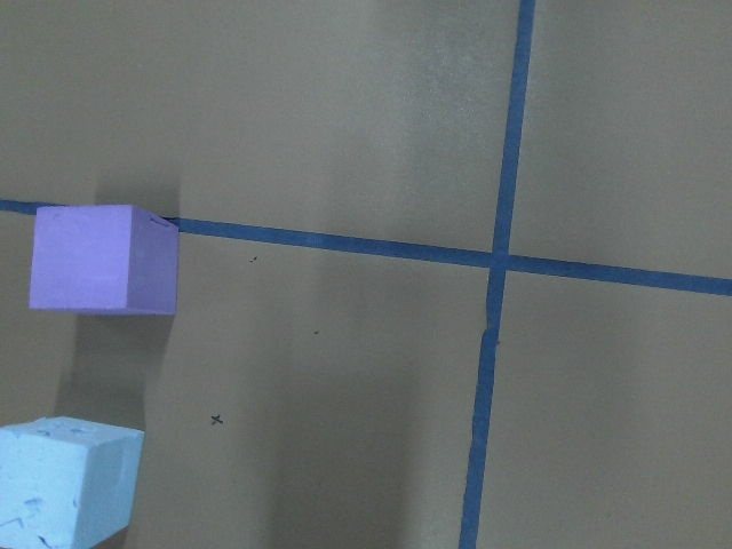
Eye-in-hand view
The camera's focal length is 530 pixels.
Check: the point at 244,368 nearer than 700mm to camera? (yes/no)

yes

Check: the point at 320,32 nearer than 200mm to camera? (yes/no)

no

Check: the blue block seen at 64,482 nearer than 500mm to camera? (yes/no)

yes

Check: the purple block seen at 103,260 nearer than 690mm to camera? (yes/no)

yes

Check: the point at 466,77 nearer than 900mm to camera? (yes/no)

yes

